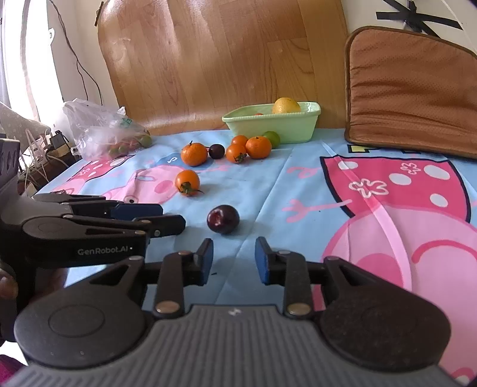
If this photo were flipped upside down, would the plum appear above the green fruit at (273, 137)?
yes
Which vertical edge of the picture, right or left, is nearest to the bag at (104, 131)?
left
